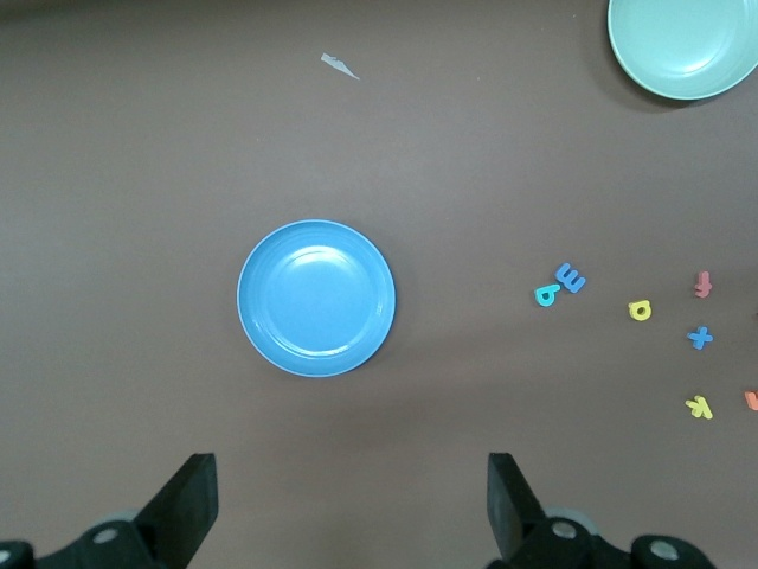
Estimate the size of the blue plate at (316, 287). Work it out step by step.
True size ≈ 19.6 cm
Opposite edges: (260, 243), (371, 353)
Size in pixels = √((371 − 260)² + (353 − 243)²) = 156 px
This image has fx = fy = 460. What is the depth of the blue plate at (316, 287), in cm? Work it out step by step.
Depth = focal length × true size / size in pixels = 460 × 19.6 / 156 = 57.8 cm
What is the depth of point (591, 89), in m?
0.567
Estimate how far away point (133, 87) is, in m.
0.574
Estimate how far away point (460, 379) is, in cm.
60.4
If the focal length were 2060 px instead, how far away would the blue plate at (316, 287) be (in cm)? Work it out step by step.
Depth = focal length × true size / size in pixels = 2060 × 19.6 / 156 = 258.8 cm
